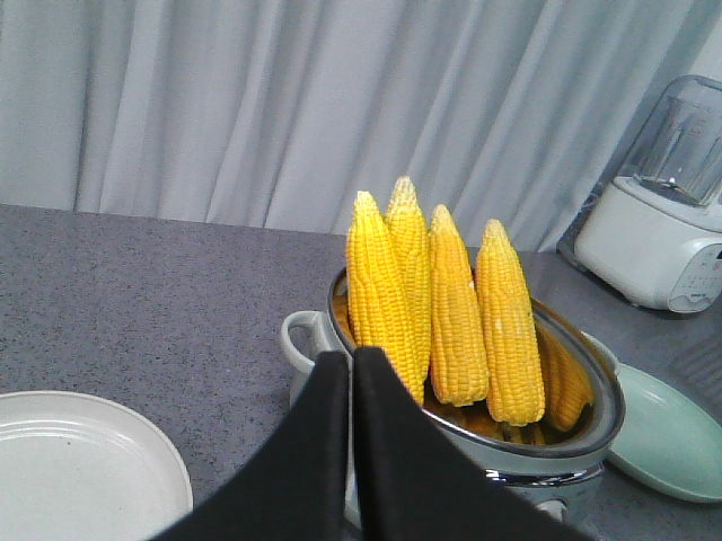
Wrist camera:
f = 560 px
distance left right from fingers to the pot at (557,473)? Measure in inches. Digits only. Positive means right.

5.3

tcp to the white plate at (91,472) along the approach axis, how far
Measure in inches. Digits only.

8.0

Sideways and up-down adjustment to point the claw at the corn cob at (514,400)? Measure in inches. Digits only. Count right and up as positive.

5.7, -8.7

The white plate at (91,472): how far above or below the gripper axis, as the wrist camera sees it? Measure in inches. Digits only. Positive means up.

-8.4

If the gripper were to line up with the white plate at (91,472), would it shift left or right?

left

Would the hand remain short of the pot at (557,473) following a 20 in forward move along its axis? (Y/N)

N.

How far from the camera would you say the corn cob at (514,400) is? Measure in inches. Digits only.

18.5

